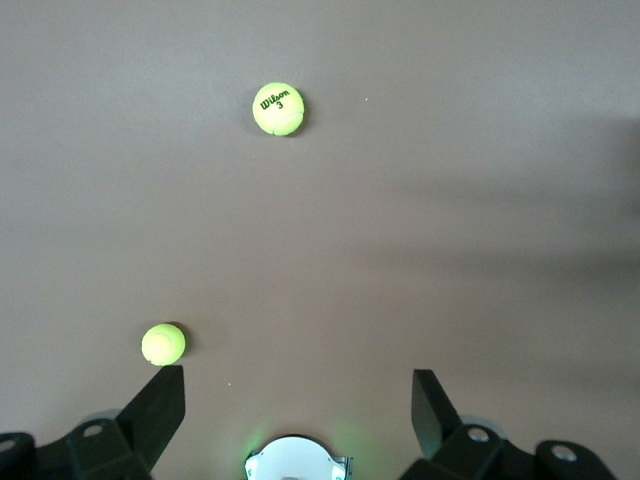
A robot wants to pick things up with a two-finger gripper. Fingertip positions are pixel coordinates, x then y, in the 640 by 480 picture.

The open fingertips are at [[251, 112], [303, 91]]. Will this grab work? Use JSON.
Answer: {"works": true}

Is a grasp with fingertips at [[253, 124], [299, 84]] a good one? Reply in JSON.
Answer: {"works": true}

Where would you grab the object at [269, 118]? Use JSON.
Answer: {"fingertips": [[271, 140], [290, 77]]}

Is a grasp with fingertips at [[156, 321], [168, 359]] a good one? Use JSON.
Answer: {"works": true}

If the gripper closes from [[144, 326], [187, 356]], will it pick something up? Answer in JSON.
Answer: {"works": true}

